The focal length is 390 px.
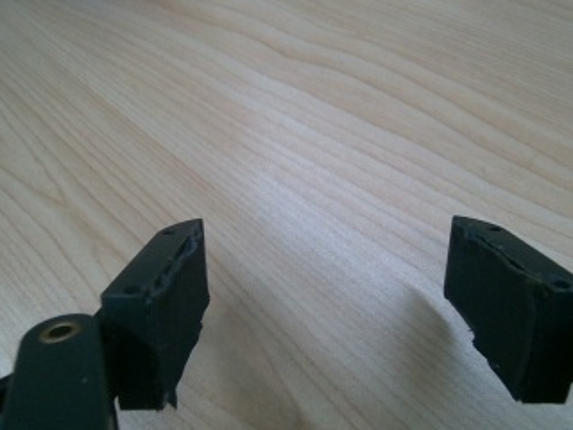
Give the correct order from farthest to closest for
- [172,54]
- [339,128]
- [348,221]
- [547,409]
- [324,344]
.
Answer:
[172,54]
[339,128]
[348,221]
[324,344]
[547,409]

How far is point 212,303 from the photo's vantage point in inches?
4.41

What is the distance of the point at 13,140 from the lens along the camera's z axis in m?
0.147

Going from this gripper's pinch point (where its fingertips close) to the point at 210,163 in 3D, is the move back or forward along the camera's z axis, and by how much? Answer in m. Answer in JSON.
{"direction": "forward", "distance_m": 0.027}

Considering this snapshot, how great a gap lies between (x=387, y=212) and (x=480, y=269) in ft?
0.170

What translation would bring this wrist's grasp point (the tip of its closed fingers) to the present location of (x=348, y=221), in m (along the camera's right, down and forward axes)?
(0.009, -0.004, 0.014)

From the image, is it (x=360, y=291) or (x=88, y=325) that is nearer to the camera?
(x=88, y=325)

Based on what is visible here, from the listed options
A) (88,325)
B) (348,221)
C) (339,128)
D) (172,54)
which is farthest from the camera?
(172,54)

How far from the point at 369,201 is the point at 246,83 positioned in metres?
0.075

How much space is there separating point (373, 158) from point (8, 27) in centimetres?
18.4

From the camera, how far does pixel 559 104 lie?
15.2cm

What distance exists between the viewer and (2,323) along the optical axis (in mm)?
110

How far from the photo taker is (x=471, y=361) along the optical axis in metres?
0.102

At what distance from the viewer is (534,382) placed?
0.065m

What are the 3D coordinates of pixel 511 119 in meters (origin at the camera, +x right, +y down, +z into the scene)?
(0.087, -0.037, 0.148)

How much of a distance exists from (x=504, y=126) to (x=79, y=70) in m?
0.176

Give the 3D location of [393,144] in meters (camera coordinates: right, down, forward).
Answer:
(0.039, -0.026, 0.143)

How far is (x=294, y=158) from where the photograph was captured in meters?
0.140

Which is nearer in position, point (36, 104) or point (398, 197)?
point (398, 197)

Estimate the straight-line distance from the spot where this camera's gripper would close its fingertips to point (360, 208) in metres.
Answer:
0.022

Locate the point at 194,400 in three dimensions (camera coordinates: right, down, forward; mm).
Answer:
(-23, 47, 98)

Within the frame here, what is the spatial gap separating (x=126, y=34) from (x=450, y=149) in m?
0.153

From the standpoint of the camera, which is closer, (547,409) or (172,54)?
(547,409)

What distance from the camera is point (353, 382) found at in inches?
3.93

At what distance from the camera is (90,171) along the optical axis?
13.9 cm

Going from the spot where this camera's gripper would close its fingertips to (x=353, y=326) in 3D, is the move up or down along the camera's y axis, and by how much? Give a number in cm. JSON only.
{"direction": "down", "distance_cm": 2.5}
